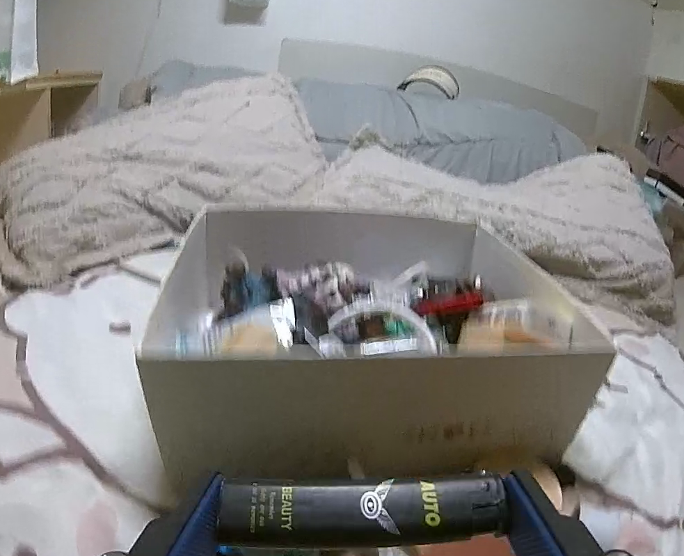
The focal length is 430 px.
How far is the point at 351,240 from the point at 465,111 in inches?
29.82

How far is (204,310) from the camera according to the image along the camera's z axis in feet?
1.393

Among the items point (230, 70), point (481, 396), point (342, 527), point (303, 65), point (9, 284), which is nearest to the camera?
point (342, 527)

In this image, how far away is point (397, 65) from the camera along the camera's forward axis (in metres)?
1.224

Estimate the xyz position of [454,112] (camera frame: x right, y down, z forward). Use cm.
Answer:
(27.8, -43.5, 101.8)

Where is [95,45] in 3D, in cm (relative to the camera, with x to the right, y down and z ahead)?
(-75.5, -76.9, 103.3)

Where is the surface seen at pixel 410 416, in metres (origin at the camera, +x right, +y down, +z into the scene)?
(0.040, 0.080, 0.236)

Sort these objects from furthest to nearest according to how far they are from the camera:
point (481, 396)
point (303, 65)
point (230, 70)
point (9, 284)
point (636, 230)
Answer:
1. point (303, 65)
2. point (230, 70)
3. point (636, 230)
4. point (9, 284)
5. point (481, 396)

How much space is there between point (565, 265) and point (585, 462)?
1.259 feet

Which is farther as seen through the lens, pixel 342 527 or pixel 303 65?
pixel 303 65

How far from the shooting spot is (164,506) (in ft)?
0.734

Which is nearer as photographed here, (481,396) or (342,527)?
(342,527)

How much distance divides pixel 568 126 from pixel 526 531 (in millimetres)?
1643

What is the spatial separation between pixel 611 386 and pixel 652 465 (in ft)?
0.394

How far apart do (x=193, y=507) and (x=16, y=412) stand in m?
0.285

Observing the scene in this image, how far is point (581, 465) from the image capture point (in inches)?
11.06

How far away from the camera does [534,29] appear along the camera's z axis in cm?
120.8

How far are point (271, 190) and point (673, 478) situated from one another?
0.719 metres

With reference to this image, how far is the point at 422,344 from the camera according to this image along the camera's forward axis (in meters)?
0.296

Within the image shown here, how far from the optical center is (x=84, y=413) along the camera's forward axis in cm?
27.8

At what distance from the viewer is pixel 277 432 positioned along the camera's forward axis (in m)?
0.228

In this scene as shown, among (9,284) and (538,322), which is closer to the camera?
(538,322)

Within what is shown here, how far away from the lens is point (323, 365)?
212 millimetres
